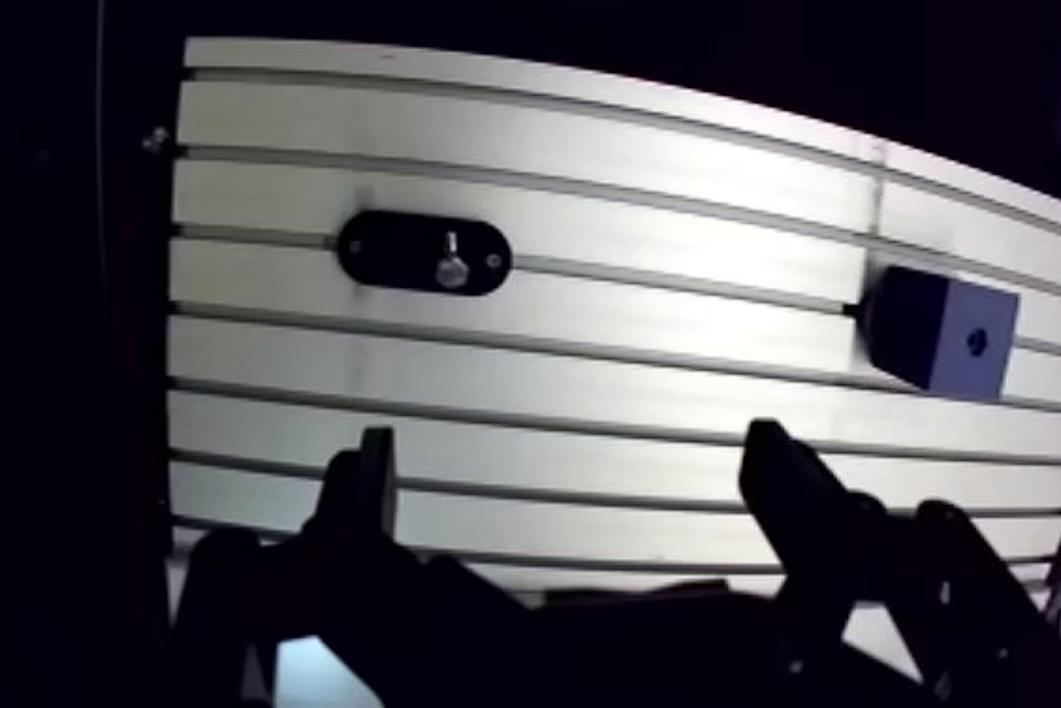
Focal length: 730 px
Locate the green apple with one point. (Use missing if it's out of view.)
missing
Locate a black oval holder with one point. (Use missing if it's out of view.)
384,251
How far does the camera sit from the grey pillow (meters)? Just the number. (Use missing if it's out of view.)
missing
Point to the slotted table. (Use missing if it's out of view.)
593,492
